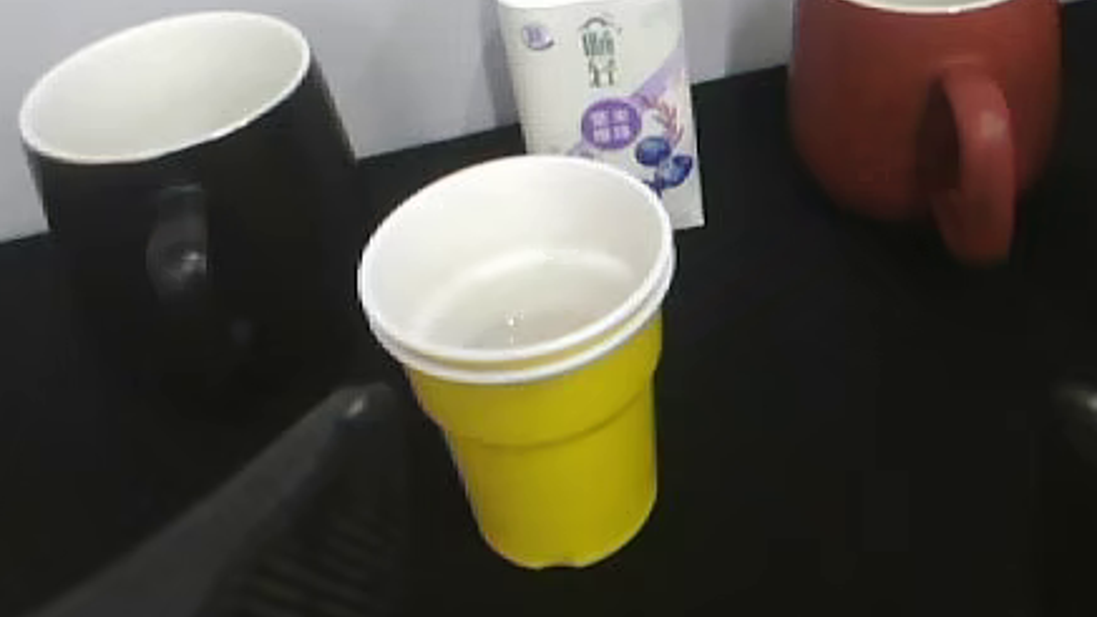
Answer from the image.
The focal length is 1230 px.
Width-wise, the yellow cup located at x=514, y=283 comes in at 0.056m.
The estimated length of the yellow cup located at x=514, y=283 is 0.098m.
